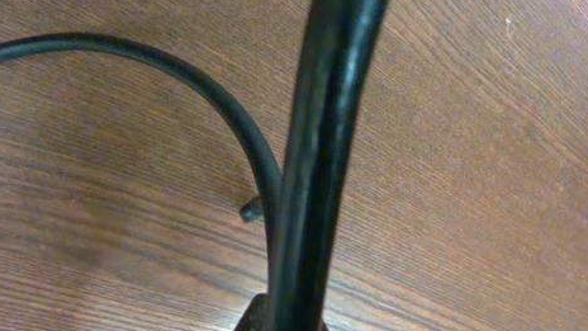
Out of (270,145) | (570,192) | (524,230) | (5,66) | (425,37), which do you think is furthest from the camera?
(570,192)

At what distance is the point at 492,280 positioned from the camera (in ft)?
0.976

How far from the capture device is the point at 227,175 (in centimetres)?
19.5

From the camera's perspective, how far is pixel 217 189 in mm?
194

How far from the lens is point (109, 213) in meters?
0.173

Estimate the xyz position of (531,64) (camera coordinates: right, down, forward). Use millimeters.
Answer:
(169, -72, 293)

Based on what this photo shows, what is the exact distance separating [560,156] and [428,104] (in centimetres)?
14.9

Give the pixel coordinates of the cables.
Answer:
(317,135)

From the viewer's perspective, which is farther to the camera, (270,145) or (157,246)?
(270,145)

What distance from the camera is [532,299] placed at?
32.5 cm

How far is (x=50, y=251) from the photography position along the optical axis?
0.537ft

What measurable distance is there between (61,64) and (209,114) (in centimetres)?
6.2

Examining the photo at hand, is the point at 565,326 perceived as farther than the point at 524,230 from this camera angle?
Yes

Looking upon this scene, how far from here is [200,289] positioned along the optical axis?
0.640 ft

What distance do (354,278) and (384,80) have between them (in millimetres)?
115

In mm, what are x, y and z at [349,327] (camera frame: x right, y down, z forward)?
(32, 95, 240)

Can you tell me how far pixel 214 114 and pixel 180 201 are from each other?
4.2cm

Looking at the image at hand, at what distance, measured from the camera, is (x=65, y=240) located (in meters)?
0.166
